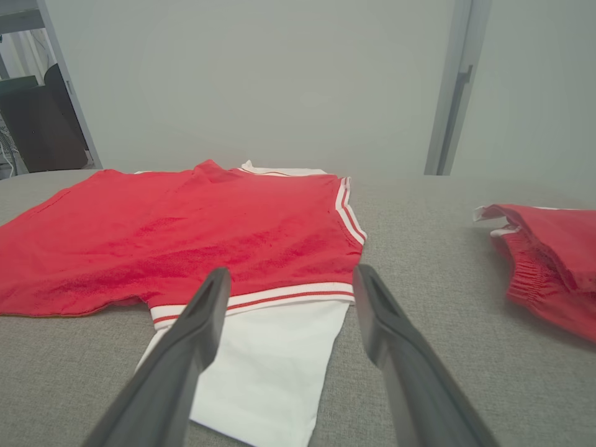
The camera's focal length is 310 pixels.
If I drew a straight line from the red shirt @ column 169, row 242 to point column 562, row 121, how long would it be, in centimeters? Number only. 86.3
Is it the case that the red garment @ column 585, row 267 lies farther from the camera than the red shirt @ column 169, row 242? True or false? False.
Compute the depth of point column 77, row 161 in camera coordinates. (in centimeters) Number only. 166.5
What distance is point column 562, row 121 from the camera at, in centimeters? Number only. 70.6
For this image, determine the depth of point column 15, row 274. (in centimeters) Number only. 28.0
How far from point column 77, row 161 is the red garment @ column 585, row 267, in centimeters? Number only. 207.1
